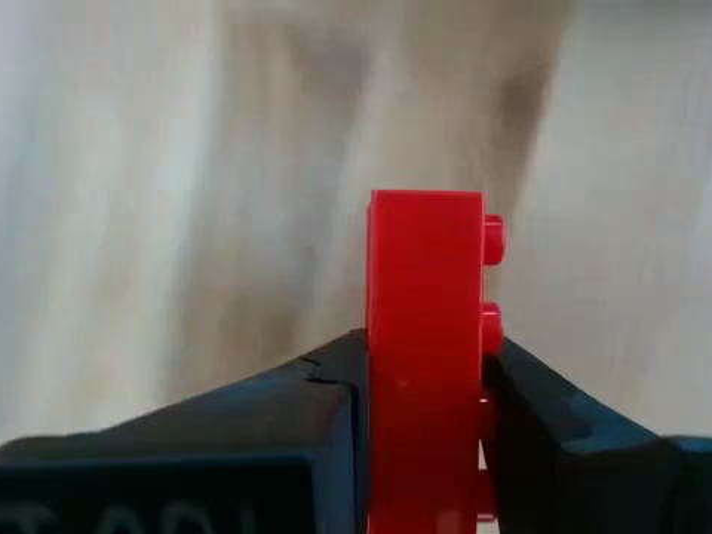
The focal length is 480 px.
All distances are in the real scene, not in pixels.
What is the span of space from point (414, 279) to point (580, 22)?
0.086 meters

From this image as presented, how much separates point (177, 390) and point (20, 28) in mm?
101

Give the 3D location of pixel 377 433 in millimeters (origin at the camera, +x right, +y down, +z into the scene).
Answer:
(4, 28, 81)

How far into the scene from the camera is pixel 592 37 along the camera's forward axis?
11.8cm

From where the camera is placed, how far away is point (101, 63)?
0.409 ft

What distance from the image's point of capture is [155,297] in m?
0.125

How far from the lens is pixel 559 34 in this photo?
4.66 inches

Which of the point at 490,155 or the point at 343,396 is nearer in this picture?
the point at 343,396

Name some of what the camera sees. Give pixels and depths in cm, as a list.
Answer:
- red brick (426, 349): 8.2 cm

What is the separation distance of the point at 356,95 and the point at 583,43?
5.9 cm

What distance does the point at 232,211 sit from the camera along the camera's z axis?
0.123m

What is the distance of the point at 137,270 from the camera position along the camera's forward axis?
0.125 m

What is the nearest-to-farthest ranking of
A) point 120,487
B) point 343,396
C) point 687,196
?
point 120,487 < point 343,396 < point 687,196

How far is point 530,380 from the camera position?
77 mm

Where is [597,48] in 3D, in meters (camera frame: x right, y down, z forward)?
(0.061, -0.055, 0.118)

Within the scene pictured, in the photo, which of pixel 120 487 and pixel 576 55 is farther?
pixel 576 55

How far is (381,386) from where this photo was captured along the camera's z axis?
8.2 cm

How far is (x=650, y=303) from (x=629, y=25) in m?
0.070
